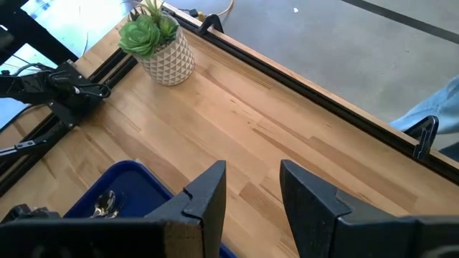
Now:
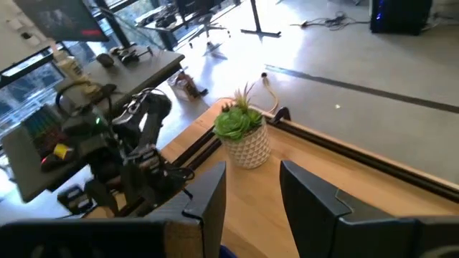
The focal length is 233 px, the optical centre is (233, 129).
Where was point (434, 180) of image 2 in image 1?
[337, 101]
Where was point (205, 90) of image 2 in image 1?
out of view
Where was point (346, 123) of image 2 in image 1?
[301, 30]
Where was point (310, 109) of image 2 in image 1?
[266, 11]
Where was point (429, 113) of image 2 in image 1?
[381, 23]
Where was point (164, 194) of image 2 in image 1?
[80, 113]
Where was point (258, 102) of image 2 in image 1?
[211, 0]
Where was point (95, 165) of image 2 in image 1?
out of view
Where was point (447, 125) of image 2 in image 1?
[392, 36]
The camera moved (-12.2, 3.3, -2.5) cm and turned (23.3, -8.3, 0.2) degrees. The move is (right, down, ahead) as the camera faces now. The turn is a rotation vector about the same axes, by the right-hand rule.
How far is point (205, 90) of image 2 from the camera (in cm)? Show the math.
Match in image 1: out of view, so can't triangulate
Depth: about 268.0 cm
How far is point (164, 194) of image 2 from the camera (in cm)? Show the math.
Match in image 1: (80, 113)
Lens distortion: small
With the camera's turn undone = (80, 113) rotated by (-23.3, 8.3, -0.2) degrees = (118, 209)
Disparity in x = 118 - 164 = -46 px
Pixels from centre = 118 - 233 = -115 px
Depth = (focal length * move right - pixels from centre * move ahead) / disparity = (233 * (-12.2) - (-115) * (-2.5)) / (-46) = (-2842.6 - 287.5) / (-46) = -3130.1 / (-46) = 68.0 cm
